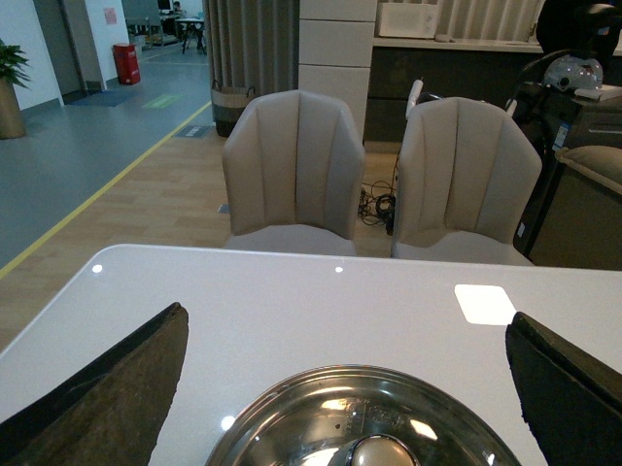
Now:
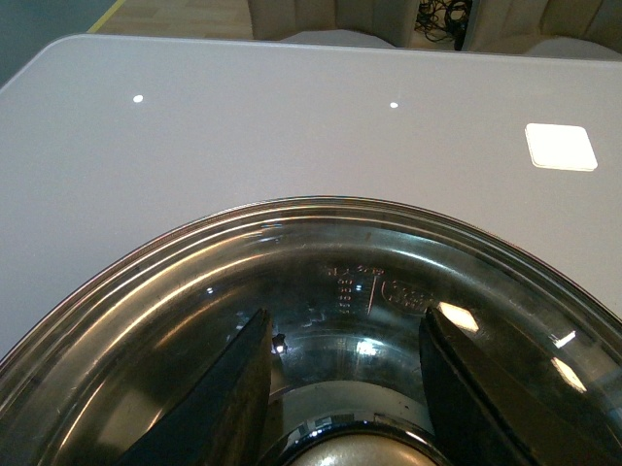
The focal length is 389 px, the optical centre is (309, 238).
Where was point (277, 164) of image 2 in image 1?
[281, 339]
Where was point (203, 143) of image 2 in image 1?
[227, 325]
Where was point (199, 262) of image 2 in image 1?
[286, 397]
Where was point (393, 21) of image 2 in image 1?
[339, 221]
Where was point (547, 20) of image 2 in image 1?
[448, 220]
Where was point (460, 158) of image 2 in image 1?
[400, 331]
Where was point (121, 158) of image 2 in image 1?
hidden
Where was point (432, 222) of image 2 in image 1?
[390, 372]
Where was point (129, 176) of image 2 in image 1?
hidden
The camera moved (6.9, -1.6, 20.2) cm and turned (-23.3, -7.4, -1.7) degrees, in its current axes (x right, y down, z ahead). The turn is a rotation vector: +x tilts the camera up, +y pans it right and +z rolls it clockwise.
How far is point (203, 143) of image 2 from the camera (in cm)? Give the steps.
Match in image 1: (227, 325)
Lens distortion: small
Without the rotation = (227, 325) rotated by (23.3, 7.4, 1.7) degrees = (279, 163)
Parallax in x = 279 - 203 = 76 px
Pixels from centre = 279 - 309 = -30 px
Depth = (focal length * move right - pixels from centre * move ahead) / parallax = (389 * 6.9 - (-30) * 20.2) / 76 = (2684.1 - (-606)) / 76 = 3290.1 / 76 = 43.3 cm
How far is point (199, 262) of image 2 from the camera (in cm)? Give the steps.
Match in image 1: (286, 397)
Lens distortion: small
Without the rotation = (286, 397) rotated by (23.3, 7.4, 1.7) degrees = (335, 231)
Parallax in x = 335 - 199 = 136 px
Pixels from centre = 335 - 309 = 26 px
Depth = (focal length * move right - pixels from centre * move ahead) / parallax = (389 * 6.9 - 26 * 20.2) / 136 = (2684.1 - 525.2) / 136 = 2158.9 / 136 = 15.9 cm
